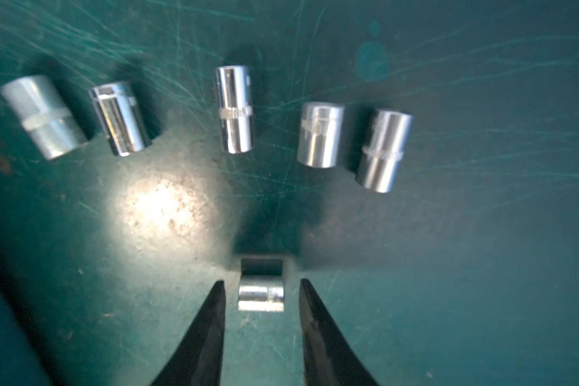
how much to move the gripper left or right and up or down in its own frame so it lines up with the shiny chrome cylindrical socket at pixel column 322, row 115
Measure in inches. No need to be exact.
1 right; 3 up
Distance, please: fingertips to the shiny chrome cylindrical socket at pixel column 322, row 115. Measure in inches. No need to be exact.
3
